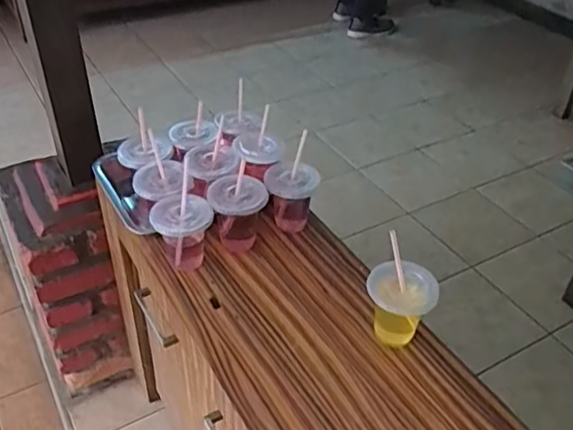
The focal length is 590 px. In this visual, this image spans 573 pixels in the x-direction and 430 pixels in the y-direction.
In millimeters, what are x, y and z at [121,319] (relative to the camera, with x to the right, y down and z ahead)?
(-369, 233, 1323)

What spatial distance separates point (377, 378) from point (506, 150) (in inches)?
65.76

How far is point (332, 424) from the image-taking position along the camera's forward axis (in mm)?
710

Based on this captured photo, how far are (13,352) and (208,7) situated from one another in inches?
70.72

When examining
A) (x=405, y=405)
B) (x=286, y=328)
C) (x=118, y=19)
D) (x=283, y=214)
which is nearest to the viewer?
(x=405, y=405)

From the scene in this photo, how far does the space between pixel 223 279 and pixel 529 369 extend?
0.93 meters

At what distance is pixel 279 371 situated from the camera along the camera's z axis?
76.4cm

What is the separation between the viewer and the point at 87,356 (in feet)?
4.34

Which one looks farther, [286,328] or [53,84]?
[53,84]

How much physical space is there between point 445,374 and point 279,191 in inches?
14.63

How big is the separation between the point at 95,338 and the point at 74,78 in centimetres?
55.6

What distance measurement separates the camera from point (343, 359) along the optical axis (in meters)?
0.79

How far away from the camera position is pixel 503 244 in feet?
6.04

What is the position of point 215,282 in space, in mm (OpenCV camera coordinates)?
(-106, 100, 885)

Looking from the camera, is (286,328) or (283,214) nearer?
(286,328)

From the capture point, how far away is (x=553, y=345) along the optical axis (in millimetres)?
1469

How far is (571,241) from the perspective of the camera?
181.8 cm

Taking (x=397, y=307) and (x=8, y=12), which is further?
(x=8, y=12)

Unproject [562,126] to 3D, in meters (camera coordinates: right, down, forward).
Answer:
(1.081, -0.345, 2.317)

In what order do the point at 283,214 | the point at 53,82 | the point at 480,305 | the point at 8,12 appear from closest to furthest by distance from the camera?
the point at 283,214 < the point at 53,82 < the point at 480,305 < the point at 8,12

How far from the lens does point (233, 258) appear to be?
921 millimetres

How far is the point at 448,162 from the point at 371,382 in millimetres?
1539

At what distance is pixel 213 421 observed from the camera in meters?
0.88
